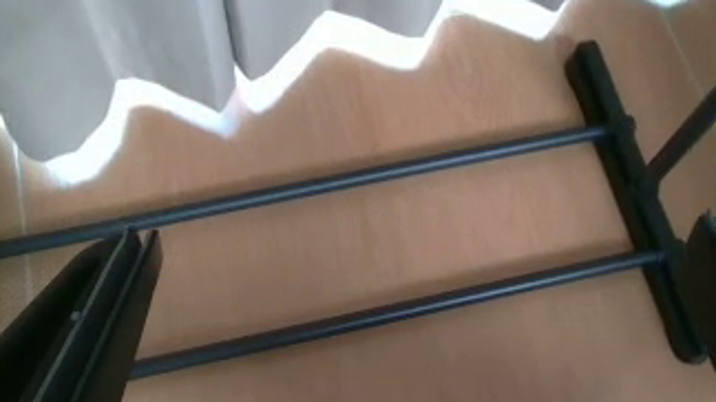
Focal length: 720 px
**How far from the camera would you say pixel (54, 182) is? I need it in millimeters.**
~868 mm

**Tell me how far into the scene pixel (580, 180) sits, measured from the camera. I need it in millimeters.**
~883 mm

**Range to pixel (277, 259)? I need it in millimeters.**
~826 mm

